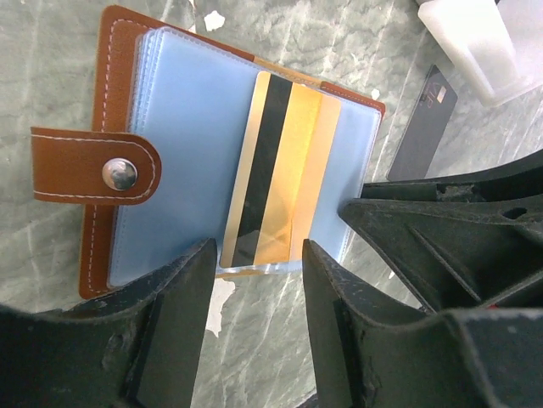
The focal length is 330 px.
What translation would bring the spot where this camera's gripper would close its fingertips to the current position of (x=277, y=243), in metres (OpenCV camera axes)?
(0.002, 0.000, 0.017)

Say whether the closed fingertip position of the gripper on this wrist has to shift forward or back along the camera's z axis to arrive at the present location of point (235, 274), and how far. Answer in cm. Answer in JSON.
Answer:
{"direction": "forward", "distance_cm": 2.5}

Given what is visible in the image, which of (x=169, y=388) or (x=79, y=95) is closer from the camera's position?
(x=169, y=388)

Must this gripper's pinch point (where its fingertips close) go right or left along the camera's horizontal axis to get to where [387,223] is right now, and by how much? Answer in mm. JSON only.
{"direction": "right", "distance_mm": 60}

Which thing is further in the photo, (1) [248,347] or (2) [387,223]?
(1) [248,347]

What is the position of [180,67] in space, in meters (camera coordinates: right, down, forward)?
(-0.031, -0.047, 0.113)

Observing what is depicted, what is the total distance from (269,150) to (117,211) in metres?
0.07

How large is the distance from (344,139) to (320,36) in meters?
0.05

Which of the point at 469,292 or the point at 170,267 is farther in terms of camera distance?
the point at 469,292

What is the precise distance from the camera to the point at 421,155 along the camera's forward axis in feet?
0.84

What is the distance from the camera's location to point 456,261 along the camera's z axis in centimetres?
16.3

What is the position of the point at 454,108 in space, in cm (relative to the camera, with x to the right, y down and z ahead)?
(14.9, -7.9, 26.7)

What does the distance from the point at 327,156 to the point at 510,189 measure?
97 millimetres

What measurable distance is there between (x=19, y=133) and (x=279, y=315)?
16.4 cm

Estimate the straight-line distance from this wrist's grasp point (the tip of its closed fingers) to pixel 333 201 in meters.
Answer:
0.05

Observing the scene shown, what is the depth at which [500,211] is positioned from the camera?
0.472 feet

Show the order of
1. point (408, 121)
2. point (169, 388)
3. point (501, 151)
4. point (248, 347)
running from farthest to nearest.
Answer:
point (501, 151) > point (408, 121) > point (248, 347) > point (169, 388)

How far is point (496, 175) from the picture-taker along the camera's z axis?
0.17m

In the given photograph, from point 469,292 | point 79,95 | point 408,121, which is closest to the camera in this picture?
point 79,95

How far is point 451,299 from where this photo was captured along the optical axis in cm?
17.0

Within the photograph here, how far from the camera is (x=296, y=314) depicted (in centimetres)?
22.0

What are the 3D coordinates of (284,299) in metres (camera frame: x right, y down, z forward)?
(0.009, 0.058, 0.207)

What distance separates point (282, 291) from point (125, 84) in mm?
144

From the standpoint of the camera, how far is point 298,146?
15.4cm

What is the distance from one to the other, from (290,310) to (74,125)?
16.2cm

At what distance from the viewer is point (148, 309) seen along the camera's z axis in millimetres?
74

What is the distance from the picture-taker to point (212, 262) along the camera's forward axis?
14.7 cm
